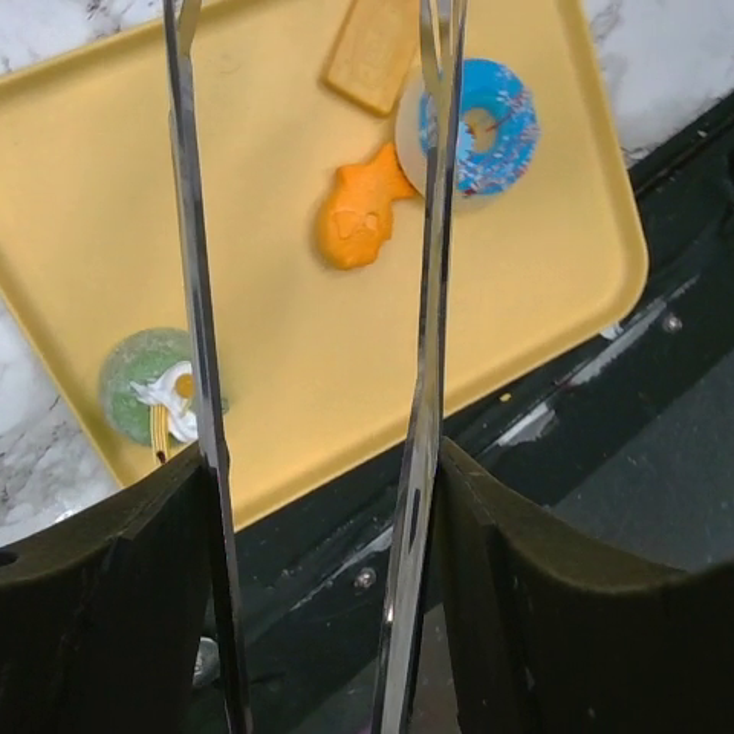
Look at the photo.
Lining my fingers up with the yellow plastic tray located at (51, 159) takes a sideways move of 0.122 m left.
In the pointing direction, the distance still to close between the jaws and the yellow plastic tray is 0.151 m.
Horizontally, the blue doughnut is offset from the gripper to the right.
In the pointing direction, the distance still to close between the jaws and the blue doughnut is 0.194 m.
